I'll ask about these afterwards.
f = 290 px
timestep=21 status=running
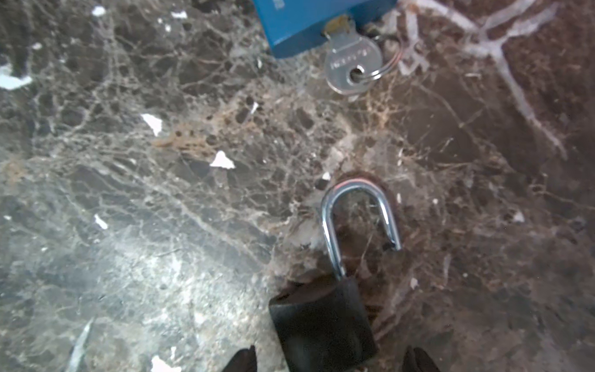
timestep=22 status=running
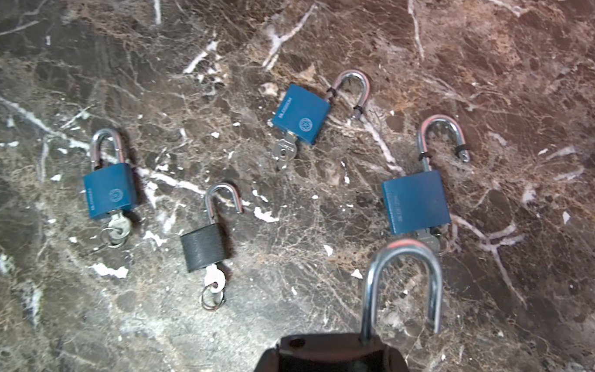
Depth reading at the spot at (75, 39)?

0.303 m

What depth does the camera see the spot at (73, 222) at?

0.270 m

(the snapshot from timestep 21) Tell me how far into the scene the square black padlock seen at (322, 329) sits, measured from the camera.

0.094 m

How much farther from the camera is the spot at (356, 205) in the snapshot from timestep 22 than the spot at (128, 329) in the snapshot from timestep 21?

0.113 m

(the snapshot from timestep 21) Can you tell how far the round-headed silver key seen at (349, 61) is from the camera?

0.097 m

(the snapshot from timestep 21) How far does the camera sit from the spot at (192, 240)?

0.114 m

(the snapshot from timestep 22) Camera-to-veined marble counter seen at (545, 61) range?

0.224 m

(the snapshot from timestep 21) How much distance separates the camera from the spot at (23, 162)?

0.120 m

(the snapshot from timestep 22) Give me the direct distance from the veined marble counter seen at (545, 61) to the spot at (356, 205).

0.191 m

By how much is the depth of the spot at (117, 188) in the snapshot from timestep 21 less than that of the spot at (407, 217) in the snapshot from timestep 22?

0.091 m

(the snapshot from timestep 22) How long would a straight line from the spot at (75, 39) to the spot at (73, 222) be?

0.162 m

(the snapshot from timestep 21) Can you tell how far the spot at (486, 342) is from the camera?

0.103 m

